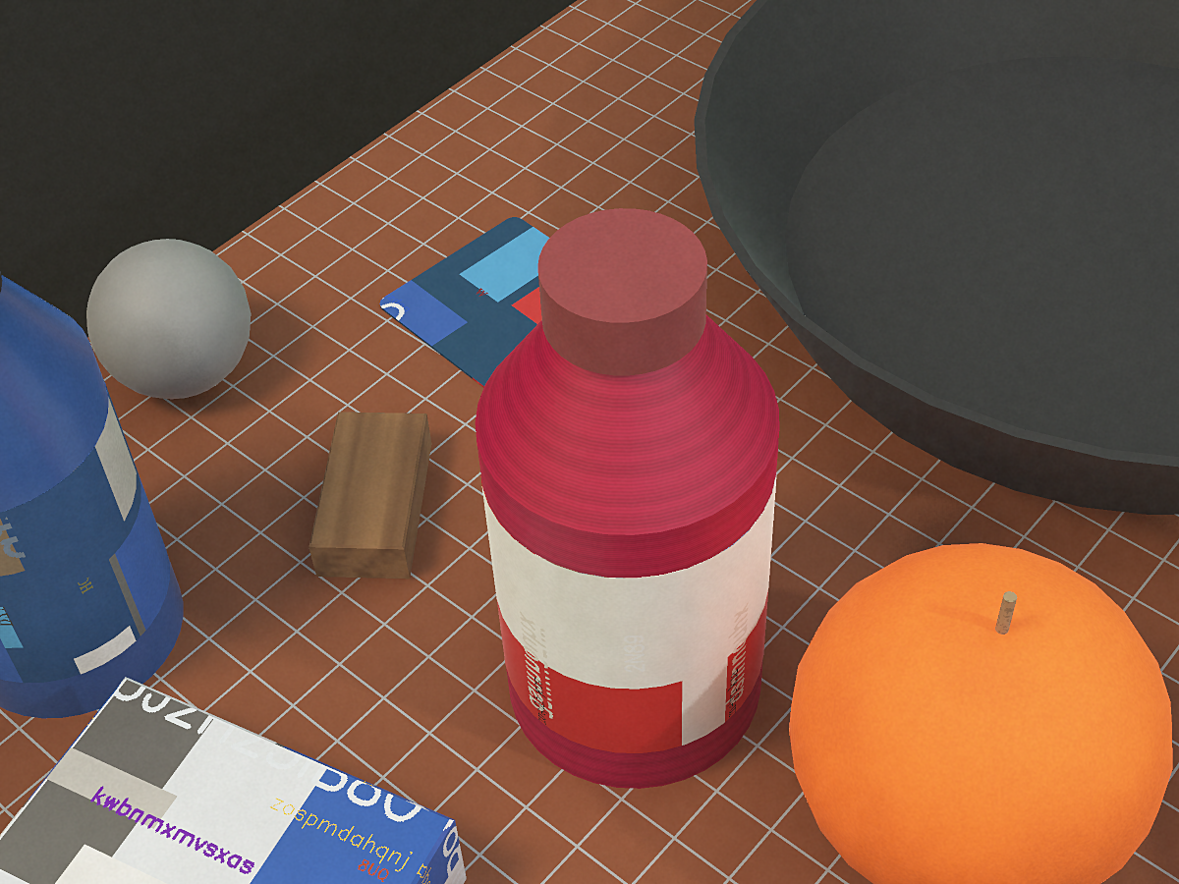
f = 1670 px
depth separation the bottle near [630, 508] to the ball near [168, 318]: 124 millimetres.
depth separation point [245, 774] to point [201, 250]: 94 millimetres.
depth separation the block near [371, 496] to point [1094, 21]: 121 millimetres.
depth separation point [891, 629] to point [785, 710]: 65 millimetres.
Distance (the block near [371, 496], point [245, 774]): 89 millimetres.
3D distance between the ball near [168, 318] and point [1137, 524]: 251 millimetres.
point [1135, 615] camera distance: 398 millimetres.
